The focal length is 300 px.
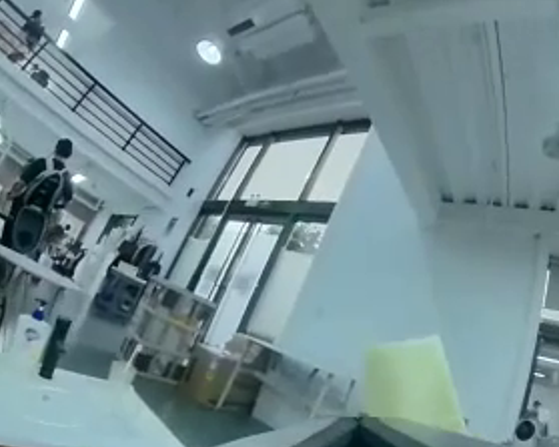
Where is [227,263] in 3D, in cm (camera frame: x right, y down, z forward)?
(-83.3, 62.0, 483.3)

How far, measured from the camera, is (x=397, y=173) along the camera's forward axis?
7.520 ft

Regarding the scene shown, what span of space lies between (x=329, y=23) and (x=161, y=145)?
552.9 centimetres

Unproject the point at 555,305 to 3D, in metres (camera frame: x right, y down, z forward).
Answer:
(2.256, 0.623, 1.762)

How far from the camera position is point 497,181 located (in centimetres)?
207.2

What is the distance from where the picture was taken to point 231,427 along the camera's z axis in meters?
2.17

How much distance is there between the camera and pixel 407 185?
92.98 inches

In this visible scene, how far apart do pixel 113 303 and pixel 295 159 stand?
144.93 inches

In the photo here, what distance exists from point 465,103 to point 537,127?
50.8cm

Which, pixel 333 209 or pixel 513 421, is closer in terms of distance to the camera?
pixel 513 421

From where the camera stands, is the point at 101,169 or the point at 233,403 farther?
the point at 101,169

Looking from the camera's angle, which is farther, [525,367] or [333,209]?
[333,209]

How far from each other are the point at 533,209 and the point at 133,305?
5.20 metres

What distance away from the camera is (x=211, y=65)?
5958 millimetres

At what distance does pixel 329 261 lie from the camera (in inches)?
129.32

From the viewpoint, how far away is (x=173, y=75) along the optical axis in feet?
20.02

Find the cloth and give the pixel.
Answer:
(409,383)

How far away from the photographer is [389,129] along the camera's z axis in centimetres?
195.6
